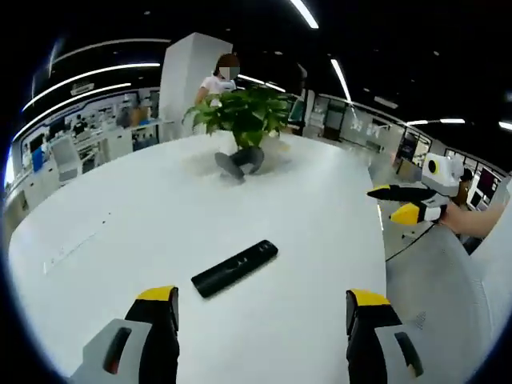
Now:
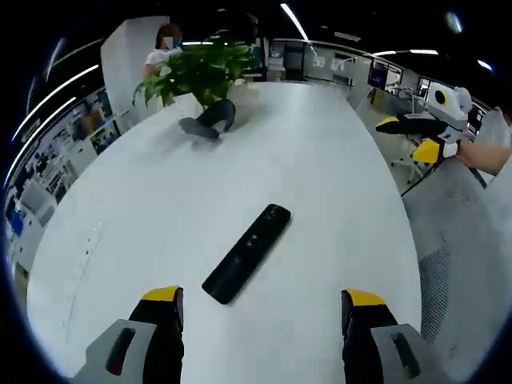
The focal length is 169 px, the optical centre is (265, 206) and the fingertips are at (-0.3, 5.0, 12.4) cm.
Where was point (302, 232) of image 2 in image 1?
[285, 266]
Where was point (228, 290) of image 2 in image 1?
[211, 287]
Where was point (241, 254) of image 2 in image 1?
[230, 267]
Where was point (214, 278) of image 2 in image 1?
[203, 276]
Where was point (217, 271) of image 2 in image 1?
[207, 272]
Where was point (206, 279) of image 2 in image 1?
[197, 275]
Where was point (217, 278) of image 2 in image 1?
[206, 277]
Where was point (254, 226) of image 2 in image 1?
[246, 251]
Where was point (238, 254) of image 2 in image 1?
[227, 266]
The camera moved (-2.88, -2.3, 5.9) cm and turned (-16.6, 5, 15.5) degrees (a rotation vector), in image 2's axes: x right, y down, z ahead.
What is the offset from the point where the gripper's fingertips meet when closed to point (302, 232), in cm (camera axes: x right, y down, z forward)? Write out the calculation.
In image 1: (285, 266)
Lens distortion: small
Without the rotation = (285, 266) rotated by (16.6, -5, -15.5) degrees = (278, 210)
Disparity in x = 278 - 302 = -24 px
Pixels from centre = 278 - 265 = 13 px
Depth = (focal length · move right - pixels from centre · move ahead) / disparity = (169 · (-2.88) - 13 · 5.9) / (-24) = (-486.72 - 76.7) / (-24) = -563.42 / (-24) = 23.5 cm
Right of the camera ≈ 5.3 cm
Down from the camera ≈ 3.7 cm
Offset = (right, down, depth) - fingertips = (5.3, 3.7, 23.5) - (-0.3, 5.0, 12.4) = (5.6, -1.3, 11.1) cm
Between the fingers? no
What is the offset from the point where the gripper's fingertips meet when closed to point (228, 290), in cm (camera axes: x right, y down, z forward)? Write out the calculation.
In image 1: (211, 287)
Lens distortion: too large to triangulate
Depth ≈ 16.6 cm
Right of the camera ≈ -4.0 cm
Down from the camera ≈ 9.2 cm
Offset = (right, down, depth) - fingertips = (-4.0, 9.2, 16.6) - (-0.3, 5.0, 12.4) = (-3.7, 4.2, 4.2) cm
Between the fingers? no
